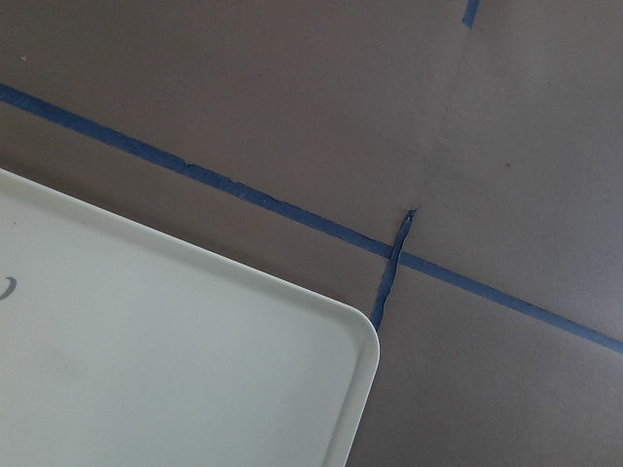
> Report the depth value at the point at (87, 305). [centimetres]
around 27.1 centimetres
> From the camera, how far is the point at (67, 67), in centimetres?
around 27.6 centimetres
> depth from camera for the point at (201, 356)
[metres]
around 0.292 metres
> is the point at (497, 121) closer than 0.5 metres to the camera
yes
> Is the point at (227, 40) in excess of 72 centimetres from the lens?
no
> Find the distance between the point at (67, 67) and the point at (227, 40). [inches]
around 4.0 inches
